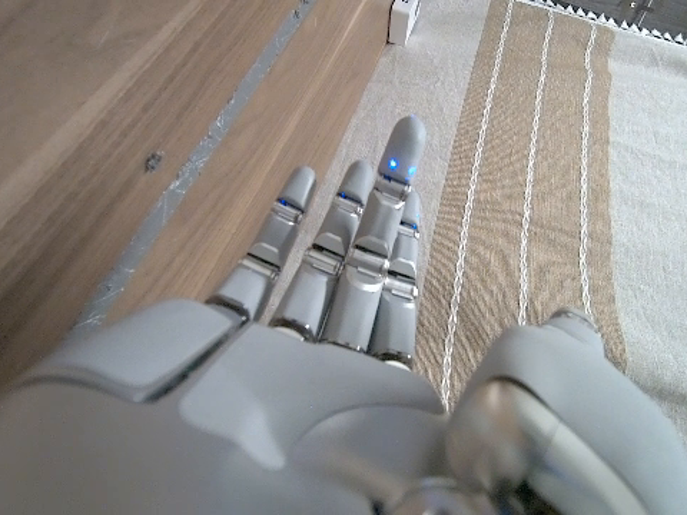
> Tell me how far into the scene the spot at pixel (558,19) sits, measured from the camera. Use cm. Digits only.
77.3
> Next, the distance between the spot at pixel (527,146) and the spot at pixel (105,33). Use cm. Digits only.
65.3
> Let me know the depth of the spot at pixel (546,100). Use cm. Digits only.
65.3
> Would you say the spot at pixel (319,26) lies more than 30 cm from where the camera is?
Yes
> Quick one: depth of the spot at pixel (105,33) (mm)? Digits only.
191
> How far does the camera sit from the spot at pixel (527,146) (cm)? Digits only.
60.4
